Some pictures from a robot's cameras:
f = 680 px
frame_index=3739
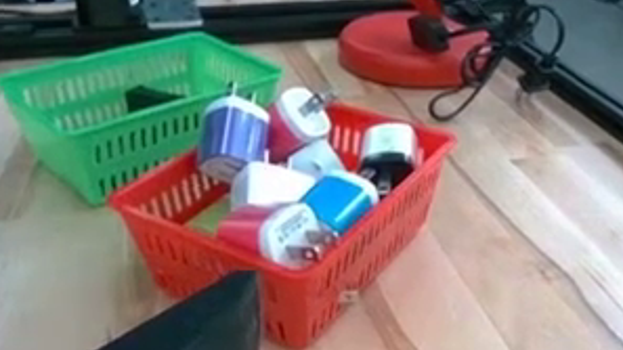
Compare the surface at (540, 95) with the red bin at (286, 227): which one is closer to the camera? the red bin at (286, 227)
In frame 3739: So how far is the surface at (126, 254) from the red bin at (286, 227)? 13.5 centimetres
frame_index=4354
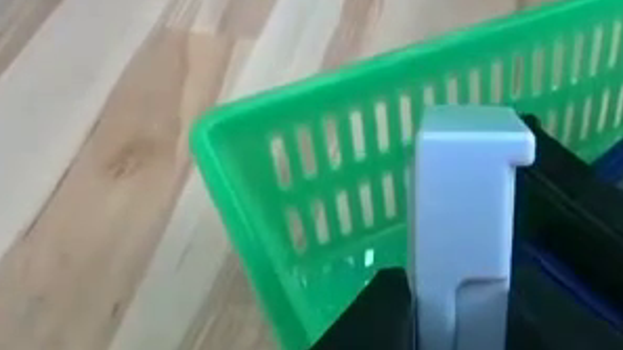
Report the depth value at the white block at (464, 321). 9.7 centimetres
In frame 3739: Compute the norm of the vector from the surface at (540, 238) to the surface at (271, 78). 20.0 centimetres
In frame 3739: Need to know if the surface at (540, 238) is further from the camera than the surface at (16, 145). nope
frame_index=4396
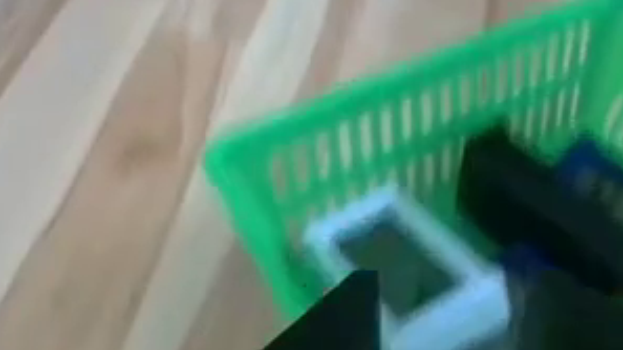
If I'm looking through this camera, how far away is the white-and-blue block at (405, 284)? 18.1 centimetres
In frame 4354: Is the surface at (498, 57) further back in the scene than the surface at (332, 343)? yep
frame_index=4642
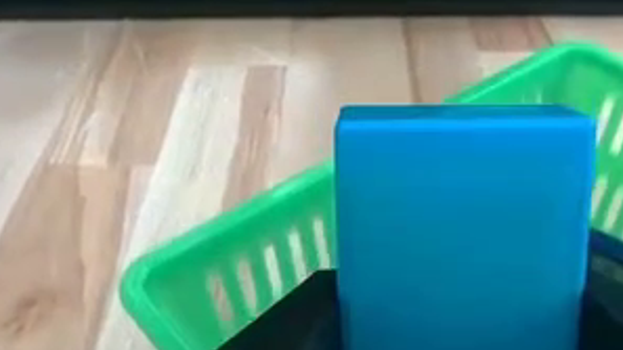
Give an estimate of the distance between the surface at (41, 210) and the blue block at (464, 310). 18.6 centimetres
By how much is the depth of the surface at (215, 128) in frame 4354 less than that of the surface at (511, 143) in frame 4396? 5.4 centimetres
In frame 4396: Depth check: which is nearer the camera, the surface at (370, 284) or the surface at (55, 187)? the surface at (370, 284)
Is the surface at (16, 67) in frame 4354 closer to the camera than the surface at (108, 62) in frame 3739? yep
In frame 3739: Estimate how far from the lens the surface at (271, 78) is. 45.7 centimetres
